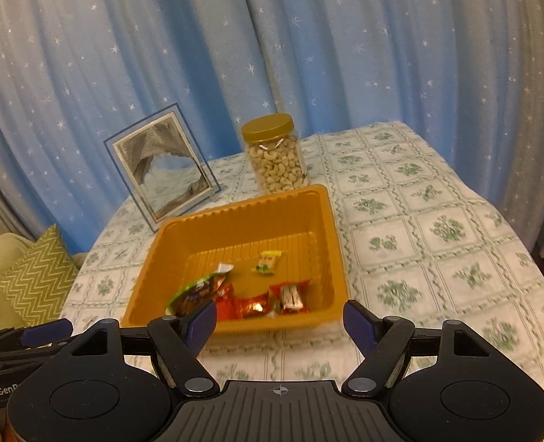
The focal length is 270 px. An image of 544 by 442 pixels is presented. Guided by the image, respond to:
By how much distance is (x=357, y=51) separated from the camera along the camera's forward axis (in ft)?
1.968

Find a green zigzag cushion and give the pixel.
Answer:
[39,275]

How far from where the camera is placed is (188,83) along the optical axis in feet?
2.289

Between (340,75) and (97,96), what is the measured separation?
2.379 feet

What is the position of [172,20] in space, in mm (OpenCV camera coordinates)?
(-278, -559, 583)

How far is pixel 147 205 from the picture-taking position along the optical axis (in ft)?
1.697

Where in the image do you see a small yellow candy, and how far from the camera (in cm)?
(268, 262), 37.7 cm

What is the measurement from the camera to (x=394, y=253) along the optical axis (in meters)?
0.341

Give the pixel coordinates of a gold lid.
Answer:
(267,127)

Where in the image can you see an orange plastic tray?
(158, 263)

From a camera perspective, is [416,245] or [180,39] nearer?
[416,245]

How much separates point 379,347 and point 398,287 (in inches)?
10.37

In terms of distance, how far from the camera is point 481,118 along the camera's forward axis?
623 millimetres

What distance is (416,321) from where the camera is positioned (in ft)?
0.847

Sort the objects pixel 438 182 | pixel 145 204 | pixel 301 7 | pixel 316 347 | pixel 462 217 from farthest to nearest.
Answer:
pixel 301 7, pixel 145 204, pixel 438 182, pixel 462 217, pixel 316 347

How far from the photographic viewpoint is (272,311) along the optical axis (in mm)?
306

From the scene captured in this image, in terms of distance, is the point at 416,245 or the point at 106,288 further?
the point at 106,288

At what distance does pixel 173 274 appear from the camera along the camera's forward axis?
1.332 ft

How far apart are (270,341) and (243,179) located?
0.402 m

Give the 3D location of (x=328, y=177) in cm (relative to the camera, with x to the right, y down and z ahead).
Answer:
(10.9, -8.5, 52.9)

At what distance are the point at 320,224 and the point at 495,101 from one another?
28.12 inches
